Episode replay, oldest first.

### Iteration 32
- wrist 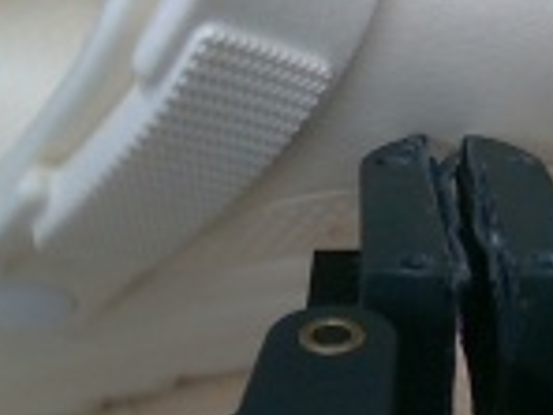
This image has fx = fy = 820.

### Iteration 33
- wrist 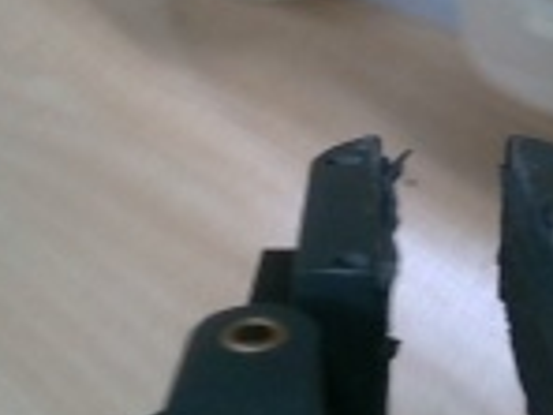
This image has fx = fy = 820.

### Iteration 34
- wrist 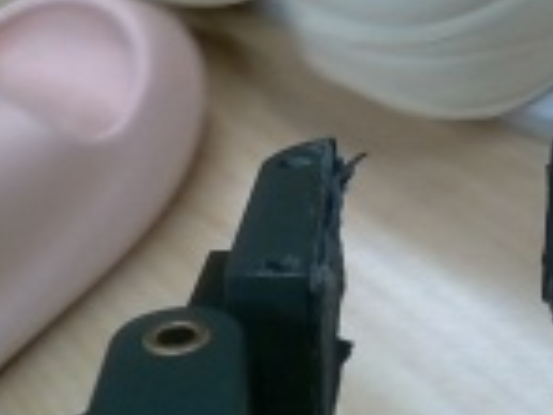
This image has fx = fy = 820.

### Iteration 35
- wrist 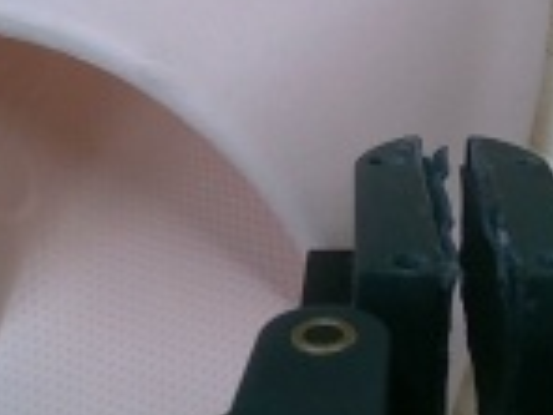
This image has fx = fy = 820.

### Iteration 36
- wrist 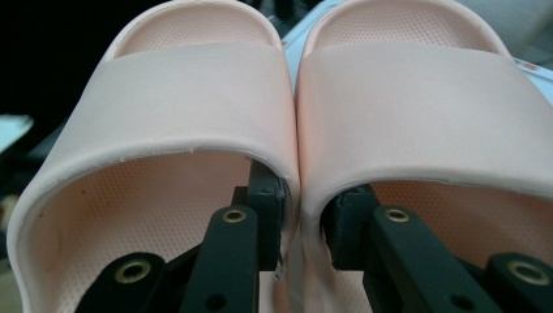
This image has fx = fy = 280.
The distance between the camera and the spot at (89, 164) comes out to 0.079 meters.
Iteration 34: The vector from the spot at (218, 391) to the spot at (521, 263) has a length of 0.157 meters.
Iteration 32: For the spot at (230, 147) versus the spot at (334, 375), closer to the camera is the spot at (334, 375).
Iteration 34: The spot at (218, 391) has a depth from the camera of 0.067 meters.
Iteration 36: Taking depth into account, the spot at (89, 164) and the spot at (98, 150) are 0.005 meters apart.
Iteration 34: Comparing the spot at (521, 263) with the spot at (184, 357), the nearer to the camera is the spot at (184, 357).
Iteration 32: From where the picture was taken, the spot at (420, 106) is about 0.096 meters away.
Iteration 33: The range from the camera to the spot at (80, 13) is 0.233 meters.
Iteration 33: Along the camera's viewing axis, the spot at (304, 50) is 0.199 meters out.
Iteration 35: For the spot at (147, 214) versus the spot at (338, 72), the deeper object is the spot at (147, 214).
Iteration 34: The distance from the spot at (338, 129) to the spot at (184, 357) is 0.187 meters.
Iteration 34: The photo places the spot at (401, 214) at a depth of 0.228 meters.
